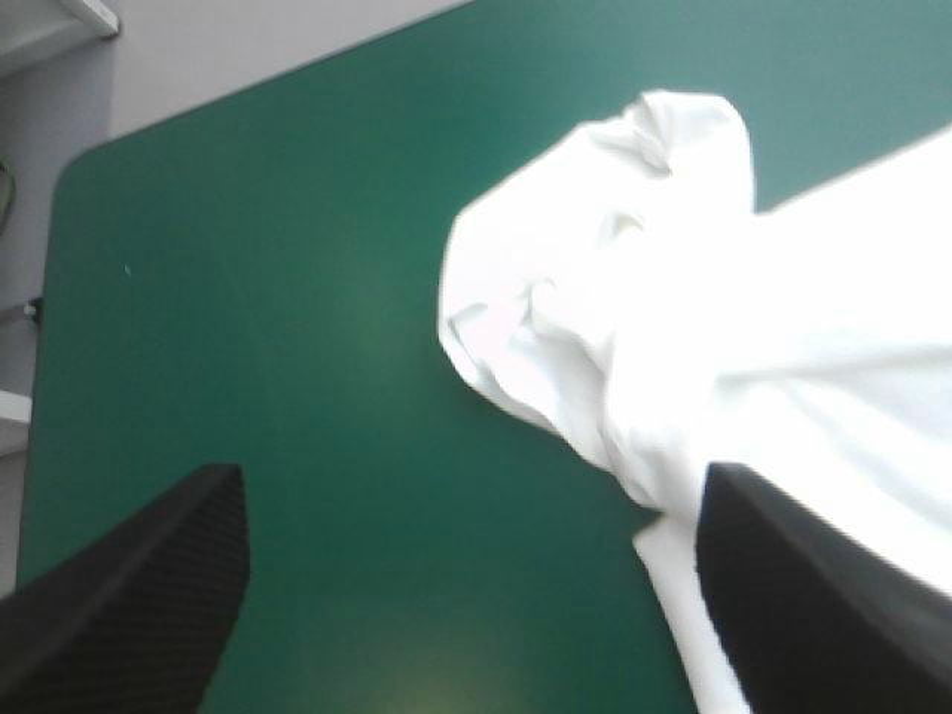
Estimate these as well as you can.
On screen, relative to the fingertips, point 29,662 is lower.
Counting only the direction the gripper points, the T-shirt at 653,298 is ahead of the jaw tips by 9.7 inches.
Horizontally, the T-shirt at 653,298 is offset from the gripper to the right.
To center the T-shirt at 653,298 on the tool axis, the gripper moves 3.6 inches to the right and 1.9 inches down.
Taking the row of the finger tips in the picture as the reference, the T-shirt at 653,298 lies above it.
